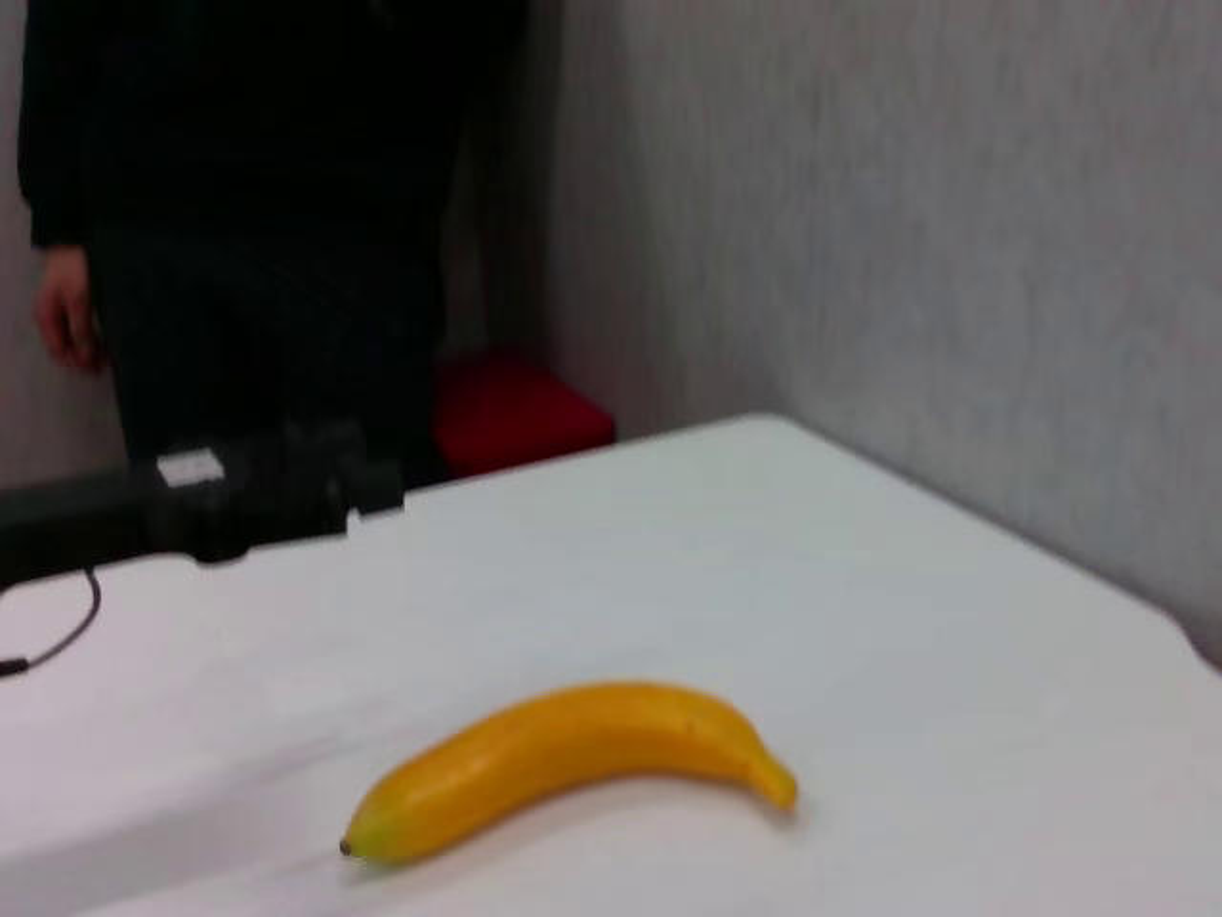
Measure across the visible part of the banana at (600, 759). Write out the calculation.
Physical span ≈ 16.5 cm
Endpoints: (373, 790), (759, 738)
Span in the image = sqrt((759 - 373)^2 + (790 - 738)^2) = 389 px
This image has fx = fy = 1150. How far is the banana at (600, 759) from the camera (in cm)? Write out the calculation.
Distance from the camera = focal length * physical span / span in the image = 1150 * 16.5 / 389 = 48.8 cm
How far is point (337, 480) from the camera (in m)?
0.422
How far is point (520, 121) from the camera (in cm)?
131.2
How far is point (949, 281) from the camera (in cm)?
72.1
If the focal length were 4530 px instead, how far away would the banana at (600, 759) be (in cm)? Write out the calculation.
Distance from the camera = focal length * physical span / span in the image = 4530 * 16.5 / 389 = 192.1 cm
